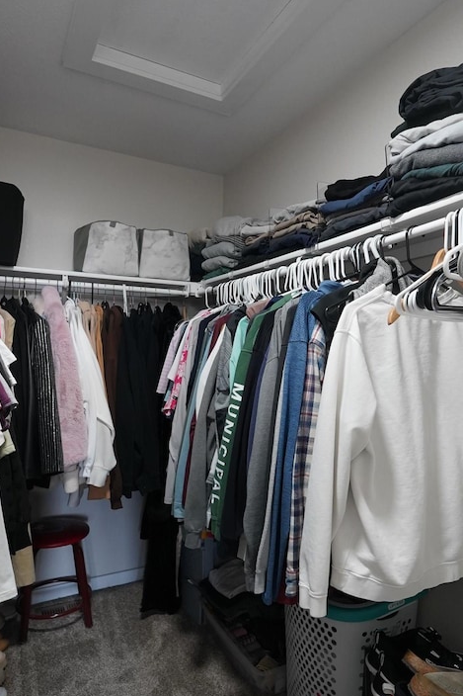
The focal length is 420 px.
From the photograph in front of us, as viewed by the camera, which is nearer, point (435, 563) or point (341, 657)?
point (435, 563)

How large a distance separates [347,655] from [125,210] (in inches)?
96.2

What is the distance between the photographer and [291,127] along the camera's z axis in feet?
7.34

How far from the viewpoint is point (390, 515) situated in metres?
0.97

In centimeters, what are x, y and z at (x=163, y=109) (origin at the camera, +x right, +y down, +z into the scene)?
(-33, -115, 210)

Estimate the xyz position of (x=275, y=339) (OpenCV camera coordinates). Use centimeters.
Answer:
(13, -2, 122)

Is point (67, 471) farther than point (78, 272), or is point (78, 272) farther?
point (78, 272)

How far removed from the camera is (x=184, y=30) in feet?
5.43

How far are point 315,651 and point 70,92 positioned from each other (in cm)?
246

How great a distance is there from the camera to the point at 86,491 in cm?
223

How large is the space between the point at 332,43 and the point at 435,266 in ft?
4.37

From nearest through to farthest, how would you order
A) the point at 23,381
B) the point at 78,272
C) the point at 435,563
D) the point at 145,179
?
1. the point at 435,563
2. the point at 23,381
3. the point at 78,272
4. the point at 145,179

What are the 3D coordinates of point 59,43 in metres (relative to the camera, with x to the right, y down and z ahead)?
(-0.66, -1.16, 1.68)

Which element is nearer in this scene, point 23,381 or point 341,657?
point 341,657

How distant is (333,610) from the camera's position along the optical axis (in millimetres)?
1178

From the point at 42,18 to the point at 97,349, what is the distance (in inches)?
49.7

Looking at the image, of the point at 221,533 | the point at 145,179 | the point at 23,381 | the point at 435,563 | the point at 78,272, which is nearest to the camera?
the point at 435,563

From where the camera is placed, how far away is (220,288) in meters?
2.02

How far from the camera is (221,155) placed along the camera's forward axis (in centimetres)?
260

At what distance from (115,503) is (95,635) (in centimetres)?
74

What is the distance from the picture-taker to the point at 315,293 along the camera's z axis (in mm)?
1221

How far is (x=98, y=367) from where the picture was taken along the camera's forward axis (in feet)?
6.27

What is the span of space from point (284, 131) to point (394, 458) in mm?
1921
